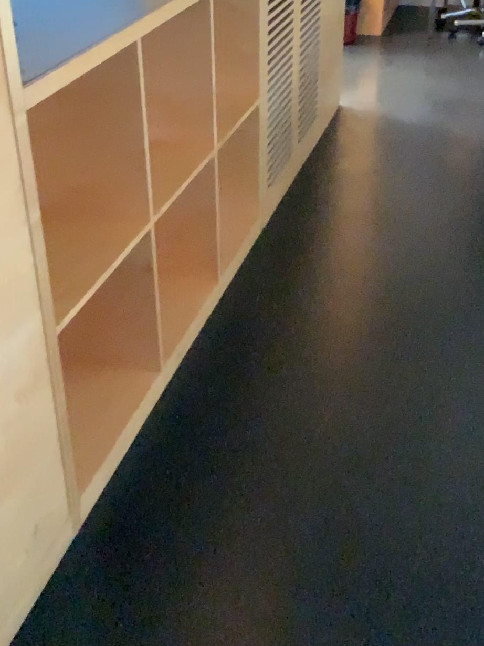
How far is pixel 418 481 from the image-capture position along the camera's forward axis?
217 centimetres

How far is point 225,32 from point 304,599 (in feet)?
6.40

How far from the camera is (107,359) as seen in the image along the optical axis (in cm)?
246

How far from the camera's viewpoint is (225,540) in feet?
6.63

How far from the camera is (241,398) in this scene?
2.46 meters

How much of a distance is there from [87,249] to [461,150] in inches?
99.1

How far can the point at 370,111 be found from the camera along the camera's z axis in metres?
4.55

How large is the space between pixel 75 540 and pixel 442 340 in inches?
51.9

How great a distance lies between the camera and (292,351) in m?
2.66

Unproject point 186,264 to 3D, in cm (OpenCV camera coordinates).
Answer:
(-19, -19, 280)

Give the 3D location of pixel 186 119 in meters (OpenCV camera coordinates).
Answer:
(-0.18, -0.66, 2.67)

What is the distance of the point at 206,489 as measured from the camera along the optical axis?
2.16m

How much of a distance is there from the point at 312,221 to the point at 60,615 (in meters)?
1.99

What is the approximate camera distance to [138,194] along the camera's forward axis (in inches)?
92.2

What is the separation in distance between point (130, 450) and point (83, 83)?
96 cm

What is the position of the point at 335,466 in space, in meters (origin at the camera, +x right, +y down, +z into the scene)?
(0.24, 0.37, 2.22)

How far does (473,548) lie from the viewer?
1.98 m
